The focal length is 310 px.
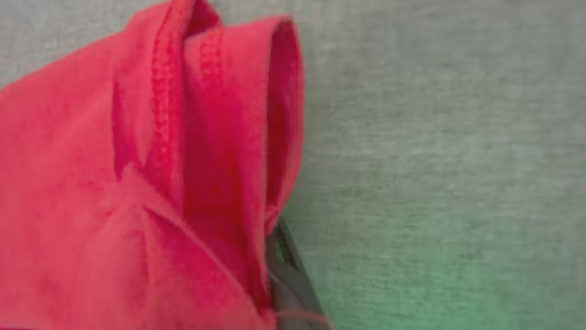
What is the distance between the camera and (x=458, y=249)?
3.42 inches

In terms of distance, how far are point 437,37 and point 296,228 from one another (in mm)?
65

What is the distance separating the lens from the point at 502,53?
0.291 ft

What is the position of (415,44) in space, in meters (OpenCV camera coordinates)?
(0.034, -0.033, 0.092)

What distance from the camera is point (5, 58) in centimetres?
11.1

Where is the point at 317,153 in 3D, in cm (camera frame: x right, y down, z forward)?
(0.7, -0.3, 9.3)

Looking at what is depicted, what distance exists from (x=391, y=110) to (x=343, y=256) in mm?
43

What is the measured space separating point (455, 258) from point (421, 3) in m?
0.070

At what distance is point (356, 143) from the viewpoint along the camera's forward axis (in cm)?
9.1

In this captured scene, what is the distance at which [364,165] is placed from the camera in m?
0.091

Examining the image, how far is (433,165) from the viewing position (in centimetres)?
8.9

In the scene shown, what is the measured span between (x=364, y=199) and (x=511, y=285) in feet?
0.135

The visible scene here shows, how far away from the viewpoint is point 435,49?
0.298ft

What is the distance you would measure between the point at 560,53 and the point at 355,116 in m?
0.053

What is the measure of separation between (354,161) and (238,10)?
0.197 ft

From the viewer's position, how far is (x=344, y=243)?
91 mm

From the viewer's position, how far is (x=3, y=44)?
0.111 metres

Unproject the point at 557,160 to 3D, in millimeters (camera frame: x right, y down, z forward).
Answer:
(65, -1, 85)
